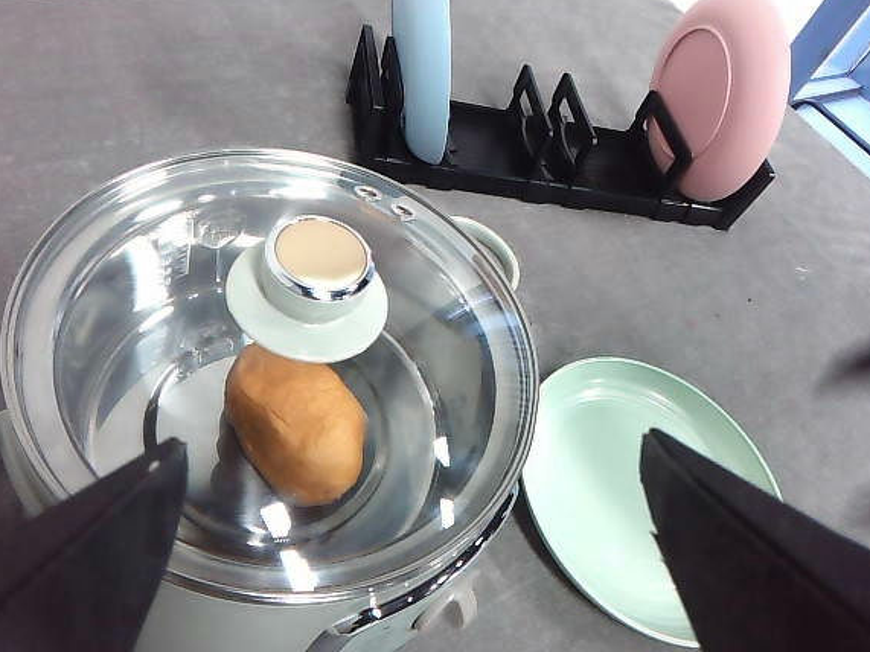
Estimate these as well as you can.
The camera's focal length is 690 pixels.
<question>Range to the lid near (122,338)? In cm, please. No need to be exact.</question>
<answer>37</answer>
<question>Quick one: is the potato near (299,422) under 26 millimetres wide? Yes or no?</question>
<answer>No.</answer>
